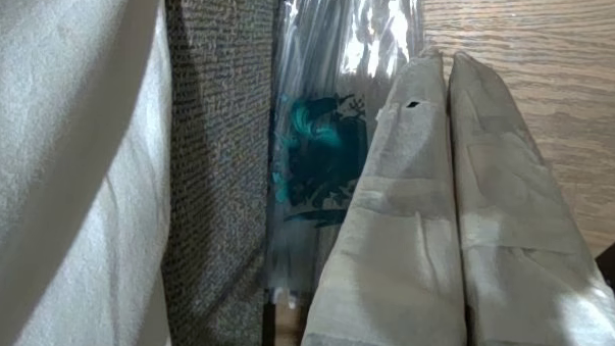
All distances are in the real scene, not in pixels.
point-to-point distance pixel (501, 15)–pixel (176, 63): 14.1 inches
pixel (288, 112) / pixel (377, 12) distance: 4.3 inches
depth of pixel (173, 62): 10.7 inches
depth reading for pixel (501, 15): 21.4 inches
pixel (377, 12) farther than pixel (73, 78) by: 12.9 inches
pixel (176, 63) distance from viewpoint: 10.8 inches
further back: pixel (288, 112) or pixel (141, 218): pixel (288, 112)
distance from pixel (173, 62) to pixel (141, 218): 2.7 inches
